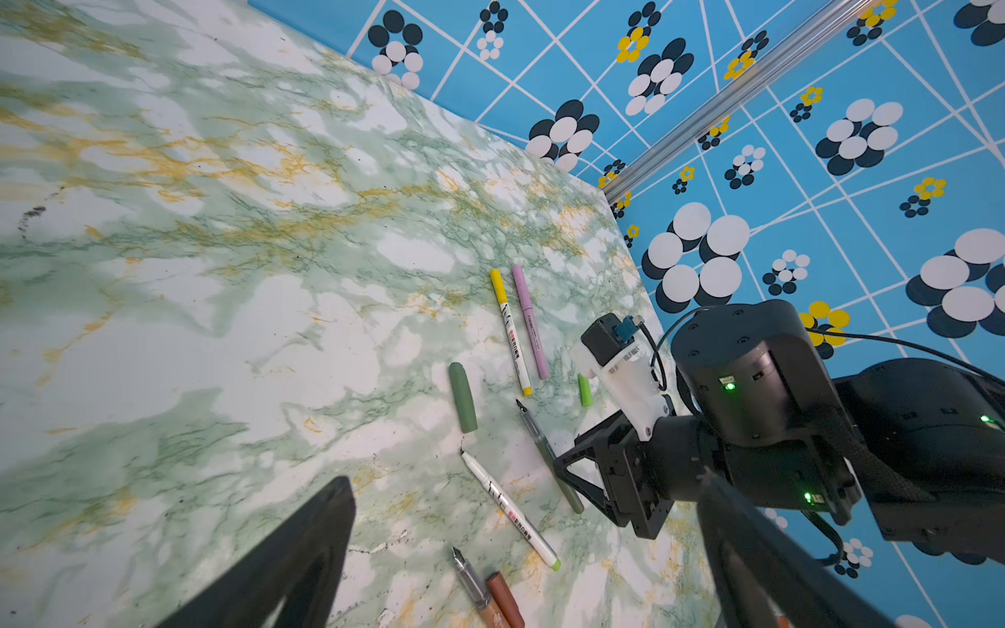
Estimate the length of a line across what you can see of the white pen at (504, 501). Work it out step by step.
Physical size ≈ 13.0 cm
Edge pixels: (462, 449), (558, 568)
Size in pixels = √((558 - 462)² + (568 - 449)²) = 153 px
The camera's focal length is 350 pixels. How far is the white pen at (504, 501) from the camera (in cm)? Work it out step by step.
Depth = focal length · physical size / size in pixels = 350 · 13.0 / 153 = 29.7 cm
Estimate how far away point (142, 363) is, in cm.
19.0
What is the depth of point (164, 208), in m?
0.227
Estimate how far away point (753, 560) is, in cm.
6.6
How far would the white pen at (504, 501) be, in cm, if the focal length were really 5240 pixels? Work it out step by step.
Depth = focal length · physical size / size in pixels = 5240 · 13.0 / 153 = 445.2 cm
